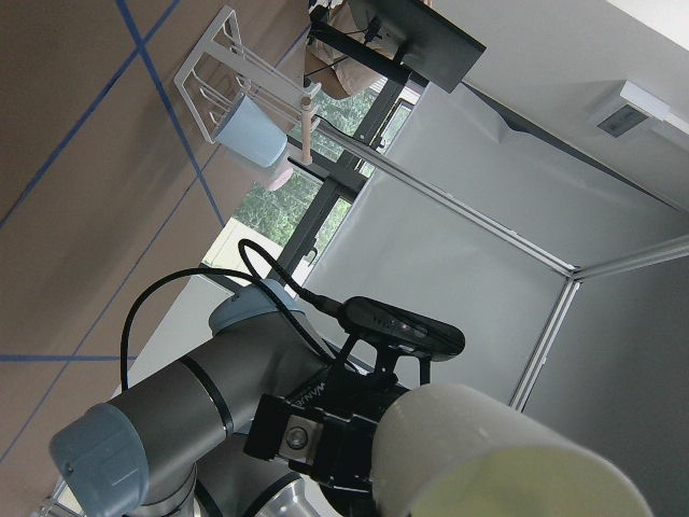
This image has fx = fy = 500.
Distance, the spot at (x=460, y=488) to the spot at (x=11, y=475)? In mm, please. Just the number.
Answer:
987
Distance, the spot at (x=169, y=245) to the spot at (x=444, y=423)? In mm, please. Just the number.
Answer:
910
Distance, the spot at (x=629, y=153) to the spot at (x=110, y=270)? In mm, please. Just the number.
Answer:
2792
